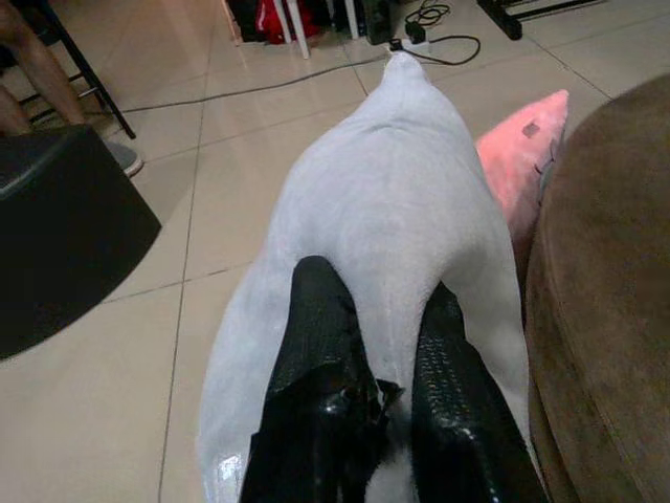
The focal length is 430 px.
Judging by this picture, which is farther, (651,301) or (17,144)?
(17,144)

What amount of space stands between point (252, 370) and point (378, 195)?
60 millimetres

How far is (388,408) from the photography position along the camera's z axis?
0.06 m

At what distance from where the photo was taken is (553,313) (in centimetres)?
36.4

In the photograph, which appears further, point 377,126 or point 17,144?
point 17,144

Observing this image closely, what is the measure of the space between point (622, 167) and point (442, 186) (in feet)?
1.25

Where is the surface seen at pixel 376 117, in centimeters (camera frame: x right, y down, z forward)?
(1.4, -4.6, 15.0)

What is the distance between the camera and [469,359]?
6.1 centimetres

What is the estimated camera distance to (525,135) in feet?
1.70

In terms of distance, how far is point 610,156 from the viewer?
40.6cm

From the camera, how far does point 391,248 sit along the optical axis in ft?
0.23

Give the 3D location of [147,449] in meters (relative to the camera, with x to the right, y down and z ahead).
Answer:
(-0.333, 0.352, 0.755)

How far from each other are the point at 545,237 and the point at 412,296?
1.257 ft

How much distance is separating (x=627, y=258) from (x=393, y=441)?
342 mm

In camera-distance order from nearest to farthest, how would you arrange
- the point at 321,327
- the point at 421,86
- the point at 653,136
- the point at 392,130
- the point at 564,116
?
the point at 321,327 < the point at 392,130 < the point at 421,86 < the point at 653,136 < the point at 564,116

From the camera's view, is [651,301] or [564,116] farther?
[564,116]

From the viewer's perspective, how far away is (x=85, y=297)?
0.96m

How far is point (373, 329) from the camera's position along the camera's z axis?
0.06 metres

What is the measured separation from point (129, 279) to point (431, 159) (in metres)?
1.05

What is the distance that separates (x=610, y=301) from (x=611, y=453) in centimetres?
10.4

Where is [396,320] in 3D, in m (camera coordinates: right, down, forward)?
(0.009, 0.010, 0.063)

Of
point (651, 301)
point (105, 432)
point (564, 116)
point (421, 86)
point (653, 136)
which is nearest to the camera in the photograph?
point (421, 86)

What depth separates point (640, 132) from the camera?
1.356ft
